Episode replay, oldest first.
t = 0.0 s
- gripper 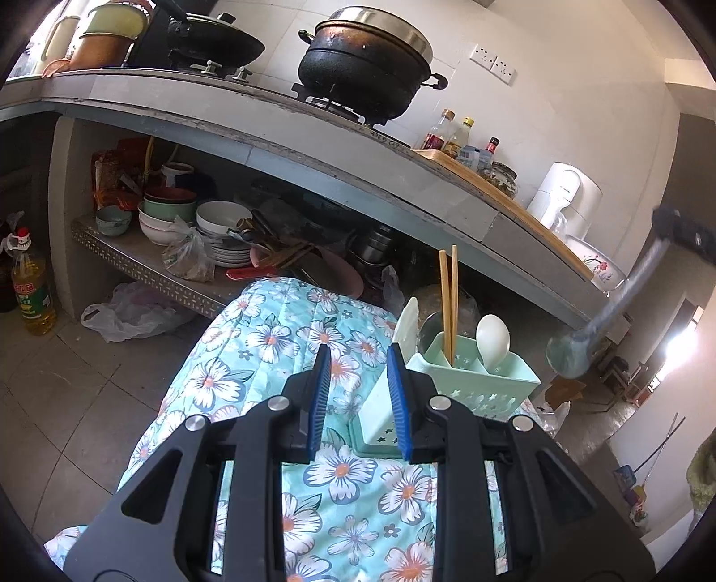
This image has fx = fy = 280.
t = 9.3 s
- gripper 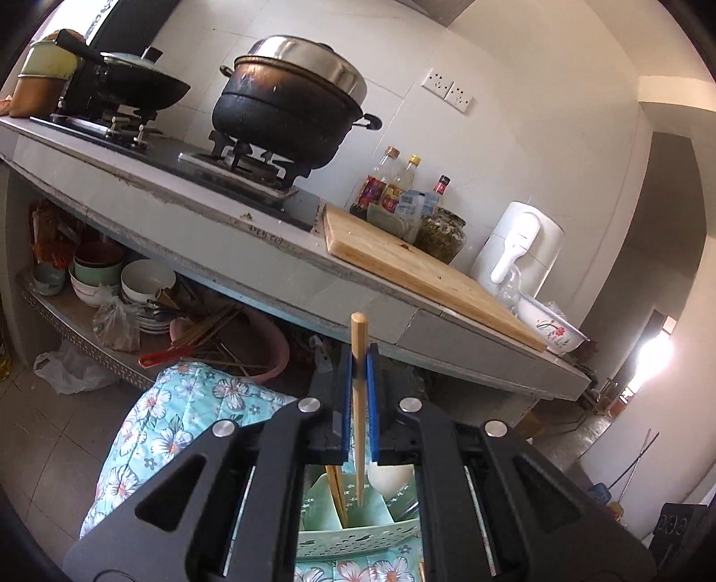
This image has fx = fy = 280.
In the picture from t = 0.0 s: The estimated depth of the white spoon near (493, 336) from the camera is 0.288 metres.
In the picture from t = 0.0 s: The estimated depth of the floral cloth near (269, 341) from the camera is 0.332 metres.
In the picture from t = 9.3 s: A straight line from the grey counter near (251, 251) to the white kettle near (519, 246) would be 0.665 metres long.
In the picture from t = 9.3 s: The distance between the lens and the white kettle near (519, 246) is 0.648 metres.
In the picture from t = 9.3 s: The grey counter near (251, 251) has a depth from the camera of 0.273 metres.
